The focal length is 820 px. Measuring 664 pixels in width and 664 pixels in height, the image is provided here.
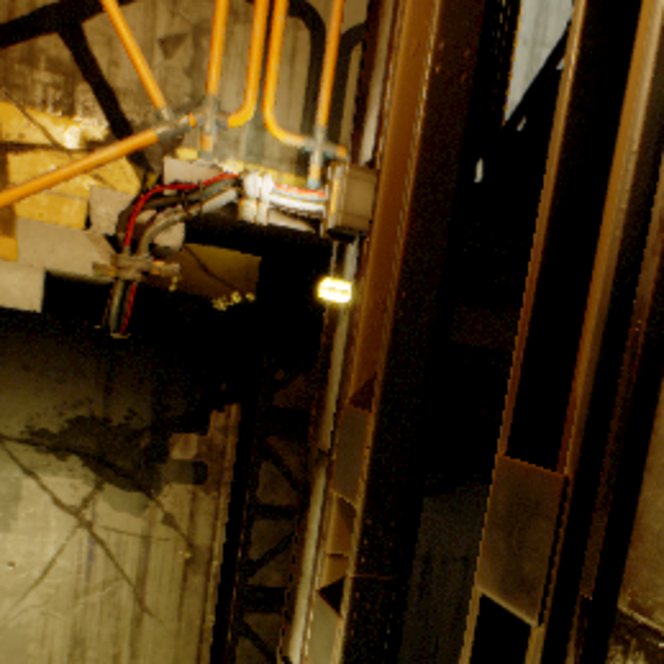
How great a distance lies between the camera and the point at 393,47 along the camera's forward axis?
4.64m

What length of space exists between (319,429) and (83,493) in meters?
2.68

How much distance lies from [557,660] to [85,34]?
598 centimetres

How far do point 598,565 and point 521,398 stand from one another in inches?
28.5

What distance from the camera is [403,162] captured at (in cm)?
446

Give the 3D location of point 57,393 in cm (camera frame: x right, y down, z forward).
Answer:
(-210, 55, 674)

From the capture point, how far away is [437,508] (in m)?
7.67

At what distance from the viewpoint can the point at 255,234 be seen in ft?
19.1

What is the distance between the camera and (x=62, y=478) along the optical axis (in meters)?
6.74

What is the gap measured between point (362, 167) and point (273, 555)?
3.44 meters

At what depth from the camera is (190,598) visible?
702 cm

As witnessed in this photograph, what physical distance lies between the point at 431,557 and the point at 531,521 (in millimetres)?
5465

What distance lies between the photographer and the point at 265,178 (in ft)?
16.7

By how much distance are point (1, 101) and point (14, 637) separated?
406cm

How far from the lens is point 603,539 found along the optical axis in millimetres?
2137

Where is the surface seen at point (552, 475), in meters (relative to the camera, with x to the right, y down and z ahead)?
(0.67, 0.44, 2.38)

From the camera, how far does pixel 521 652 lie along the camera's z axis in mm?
2669

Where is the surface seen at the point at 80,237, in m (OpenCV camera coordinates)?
(-1.34, -0.46, 4.90)
